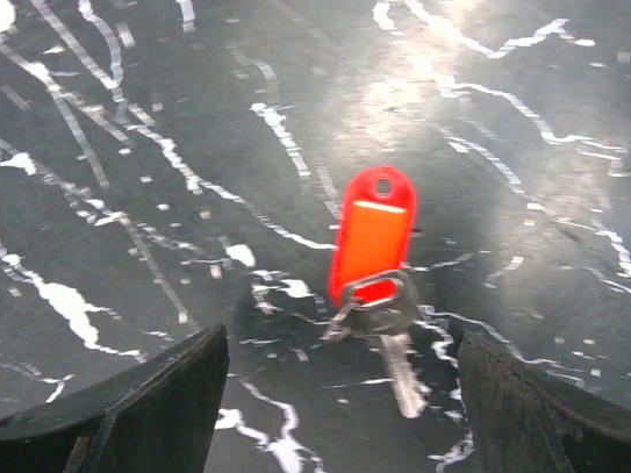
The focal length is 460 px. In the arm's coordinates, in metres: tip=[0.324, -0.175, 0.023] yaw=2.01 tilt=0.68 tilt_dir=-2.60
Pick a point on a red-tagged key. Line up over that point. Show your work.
Red-tagged key: at (380, 200)
Where the gripper would land: (338, 333)
Error right in the image ~ 0.014 m
Error up in the image ~ 0.046 m
Image right, in the arm's axes = (cos(yaw), sin(yaw)) = (cos(2.01), sin(2.01)) = (-0.425, 0.905)
Image up, in the arm's axes = (-sin(yaw), cos(yaw)) = (-0.905, -0.425)
Move = error right * image right + error up * image up = 0.014 * (-0.425, 0.905) + 0.046 * (-0.905, -0.425) = (-0.048, -0.007) m
Target = tip + move = (0.324, -0.175) + (-0.048, -0.007) = (0.276, -0.182) m
Distance to move = sqrt((-0.048)**2 + (-0.007)**2) = 0.049 m
Lined up before moving (within 0.02 m)? 0.049 >= 0.02, so no
